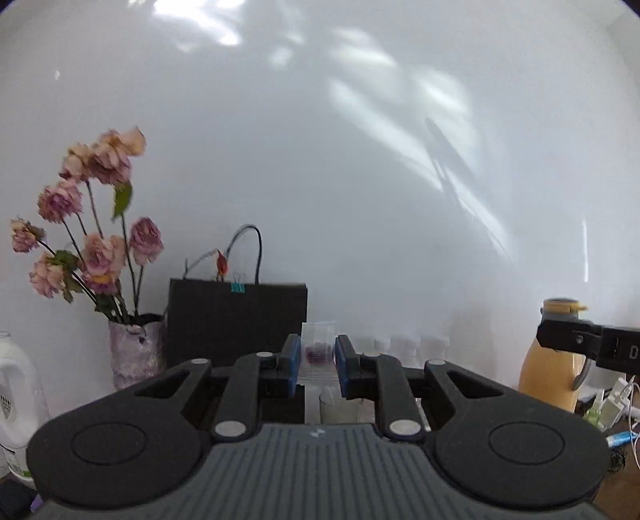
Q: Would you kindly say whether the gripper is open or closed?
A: The gripper is open, with a gap between its two fingers.
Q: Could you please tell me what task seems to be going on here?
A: The gripper seems to be facing a cluttered surface by a wall, but the exact task isn't clear from this photo.
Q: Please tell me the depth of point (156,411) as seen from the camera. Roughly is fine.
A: 0.06 metres
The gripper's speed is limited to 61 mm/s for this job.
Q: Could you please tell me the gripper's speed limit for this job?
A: The gripper's speed limit is 61 mm/s.
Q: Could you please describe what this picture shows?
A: A dark gripper is in front of a pale, shiny wall, with a vase of pink flowers, a black bag with handles, a white jug, small clear containers and a tan flask-like vessel behind it.
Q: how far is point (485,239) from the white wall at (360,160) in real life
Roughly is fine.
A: 0.32 metres
